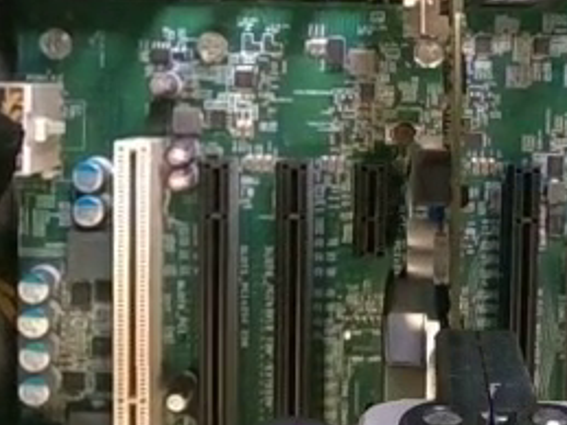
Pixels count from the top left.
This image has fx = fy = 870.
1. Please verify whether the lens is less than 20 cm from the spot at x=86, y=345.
no
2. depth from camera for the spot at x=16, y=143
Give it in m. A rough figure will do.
Approximately 0.19 m.
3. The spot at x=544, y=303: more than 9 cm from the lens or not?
yes
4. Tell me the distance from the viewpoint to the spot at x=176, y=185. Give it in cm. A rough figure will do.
The camera is 23 cm from the spot at x=176, y=185.
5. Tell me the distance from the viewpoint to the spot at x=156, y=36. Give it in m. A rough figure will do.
0.24 m or so.
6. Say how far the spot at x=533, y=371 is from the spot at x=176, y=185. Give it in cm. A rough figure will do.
Straight line: 11 cm.
